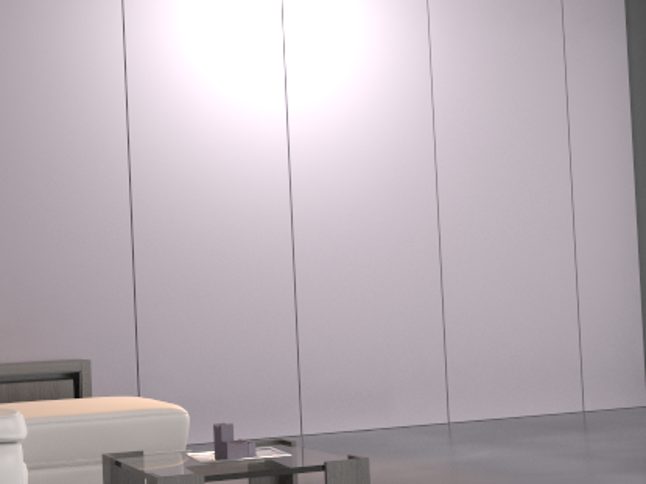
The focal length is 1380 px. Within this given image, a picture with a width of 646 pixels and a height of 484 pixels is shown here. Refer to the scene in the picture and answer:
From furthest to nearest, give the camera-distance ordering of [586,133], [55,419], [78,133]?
[586,133] → [78,133] → [55,419]

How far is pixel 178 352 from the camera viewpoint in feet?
27.2

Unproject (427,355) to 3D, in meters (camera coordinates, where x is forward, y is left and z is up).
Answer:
(8.84, -0.67, -0.73)

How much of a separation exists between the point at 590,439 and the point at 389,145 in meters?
2.44

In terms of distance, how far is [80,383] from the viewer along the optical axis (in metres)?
7.70

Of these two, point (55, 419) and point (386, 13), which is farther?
point (386, 13)

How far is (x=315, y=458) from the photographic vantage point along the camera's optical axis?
4646 mm

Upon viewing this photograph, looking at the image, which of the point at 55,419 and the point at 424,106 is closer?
the point at 55,419

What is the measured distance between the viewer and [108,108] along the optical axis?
27.1 ft

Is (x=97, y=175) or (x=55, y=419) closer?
(x=55, y=419)

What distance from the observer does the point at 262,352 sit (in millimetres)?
8465

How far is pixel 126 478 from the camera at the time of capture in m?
5.09

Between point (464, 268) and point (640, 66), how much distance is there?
199 cm

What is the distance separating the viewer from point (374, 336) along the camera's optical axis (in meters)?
8.72

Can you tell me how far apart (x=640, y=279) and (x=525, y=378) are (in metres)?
1.13

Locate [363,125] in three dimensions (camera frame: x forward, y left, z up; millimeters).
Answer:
(8785, -260, 743)

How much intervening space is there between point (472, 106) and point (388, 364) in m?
1.79

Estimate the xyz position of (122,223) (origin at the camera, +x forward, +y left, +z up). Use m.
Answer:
(8.23, 1.19, 0.11)

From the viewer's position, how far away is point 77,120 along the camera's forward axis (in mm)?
8180

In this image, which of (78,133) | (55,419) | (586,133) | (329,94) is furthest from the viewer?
(586,133)

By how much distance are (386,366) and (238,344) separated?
982 millimetres

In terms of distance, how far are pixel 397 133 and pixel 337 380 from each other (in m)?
1.63

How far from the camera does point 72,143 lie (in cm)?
816
